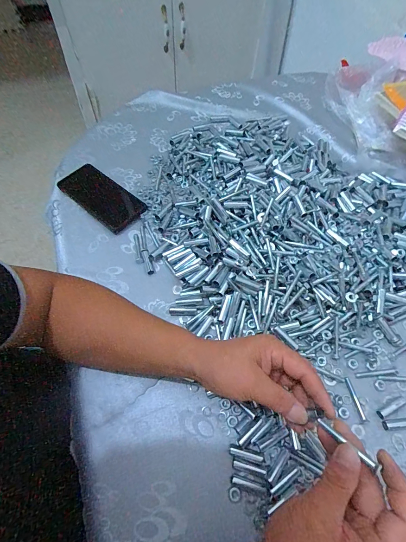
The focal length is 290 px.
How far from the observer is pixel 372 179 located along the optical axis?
0.56 meters

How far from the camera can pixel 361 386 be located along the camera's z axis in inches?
14.88

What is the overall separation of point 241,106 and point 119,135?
0.29m

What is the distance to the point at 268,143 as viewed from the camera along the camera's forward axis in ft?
1.89

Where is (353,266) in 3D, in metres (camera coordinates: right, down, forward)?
(0.221, -0.006, 0.424)

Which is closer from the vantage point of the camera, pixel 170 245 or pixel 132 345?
pixel 132 345

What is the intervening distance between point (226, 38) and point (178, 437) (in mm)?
1466

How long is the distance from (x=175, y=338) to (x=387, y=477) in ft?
0.72

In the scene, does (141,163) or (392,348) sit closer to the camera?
(392,348)

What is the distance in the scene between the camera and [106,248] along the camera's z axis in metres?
0.47

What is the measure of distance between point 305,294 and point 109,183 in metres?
0.39

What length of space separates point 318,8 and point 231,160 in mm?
1072

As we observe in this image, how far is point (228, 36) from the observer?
3.967 ft

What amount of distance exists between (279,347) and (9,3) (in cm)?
196.9

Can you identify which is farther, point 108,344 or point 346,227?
point 346,227

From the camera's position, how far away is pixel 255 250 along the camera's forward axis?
44.7 centimetres

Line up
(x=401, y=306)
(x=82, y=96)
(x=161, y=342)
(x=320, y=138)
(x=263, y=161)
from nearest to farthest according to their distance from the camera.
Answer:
1. (x=161, y=342)
2. (x=401, y=306)
3. (x=263, y=161)
4. (x=320, y=138)
5. (x=82, y=96)

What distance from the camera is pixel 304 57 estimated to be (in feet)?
4.08

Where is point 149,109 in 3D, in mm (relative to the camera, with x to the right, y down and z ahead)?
(-120, -362, 648)

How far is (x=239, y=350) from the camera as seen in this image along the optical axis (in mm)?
296

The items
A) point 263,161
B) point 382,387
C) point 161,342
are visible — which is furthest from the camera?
point 263,161

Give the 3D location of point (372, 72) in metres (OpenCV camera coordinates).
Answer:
(0.364, -0.427, 0.621)

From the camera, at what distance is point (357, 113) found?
620mm
